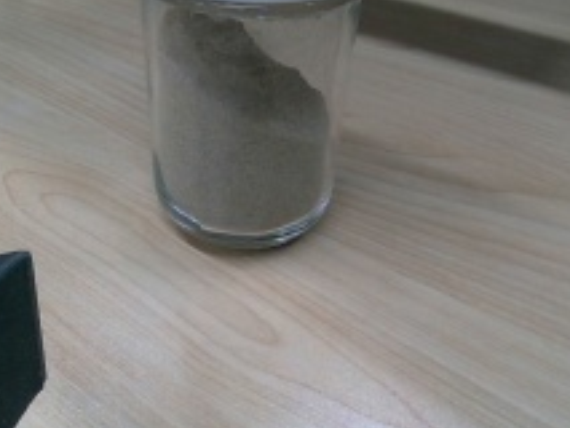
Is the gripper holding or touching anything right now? No, nothing appears to be held or touched by the gripper in this view.
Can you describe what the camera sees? A clear glass container partly filled with a grey-brown powder stands on a light wood-grain surface. The powder is heaped higher on one side. A dark object pokes in at the left edge, and a darker strip crosses the upper right corner.
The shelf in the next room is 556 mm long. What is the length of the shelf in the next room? 556 mm
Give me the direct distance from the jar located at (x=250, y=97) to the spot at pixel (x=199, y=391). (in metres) 0.072 metres
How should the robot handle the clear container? Grip it gently but firmly around its sides and keep it upright, since it looks like glass and holds loose powder.
